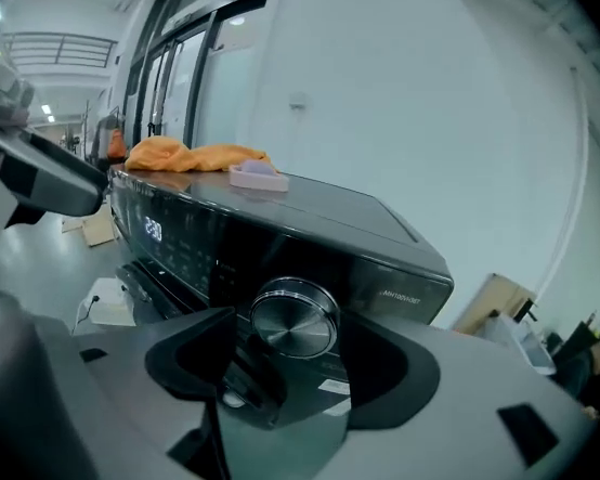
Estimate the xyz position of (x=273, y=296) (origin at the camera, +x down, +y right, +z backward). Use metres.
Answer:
(0.037, -0.017, -0.103)

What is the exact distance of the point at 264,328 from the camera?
0.383 feet

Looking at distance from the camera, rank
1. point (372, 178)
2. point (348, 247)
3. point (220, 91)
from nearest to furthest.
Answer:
point (348, 247)
point (372, 178)
point (220, 91)

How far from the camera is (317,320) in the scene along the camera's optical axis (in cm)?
10.0

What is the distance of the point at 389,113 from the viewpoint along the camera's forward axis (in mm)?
596

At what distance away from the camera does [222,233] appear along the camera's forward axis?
0.388ft

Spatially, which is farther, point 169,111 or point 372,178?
point 169,111

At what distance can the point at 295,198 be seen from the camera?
6.23 inches

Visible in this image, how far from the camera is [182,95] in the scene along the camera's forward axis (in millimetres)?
1150

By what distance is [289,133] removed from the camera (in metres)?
0.781

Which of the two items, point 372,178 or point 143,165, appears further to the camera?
point 372,178

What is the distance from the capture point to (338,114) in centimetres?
67.2

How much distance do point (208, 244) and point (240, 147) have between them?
14.70 inches

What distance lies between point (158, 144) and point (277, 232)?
1.096 ft

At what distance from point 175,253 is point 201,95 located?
6.463ft

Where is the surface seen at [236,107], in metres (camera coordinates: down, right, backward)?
(-1.121, -0.519, -1.074)

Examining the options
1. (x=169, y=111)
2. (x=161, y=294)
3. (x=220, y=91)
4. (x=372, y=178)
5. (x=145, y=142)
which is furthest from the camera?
(x=169, y=111)

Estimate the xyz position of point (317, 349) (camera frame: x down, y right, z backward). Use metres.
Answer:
(0.079, 0.014, -0.107)

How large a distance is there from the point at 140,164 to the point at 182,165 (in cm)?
7.3

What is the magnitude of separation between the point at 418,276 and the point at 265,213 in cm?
11.4

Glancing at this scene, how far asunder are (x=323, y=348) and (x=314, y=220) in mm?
97

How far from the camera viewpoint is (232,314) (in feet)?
0.274

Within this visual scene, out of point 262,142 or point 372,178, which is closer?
point 372,178
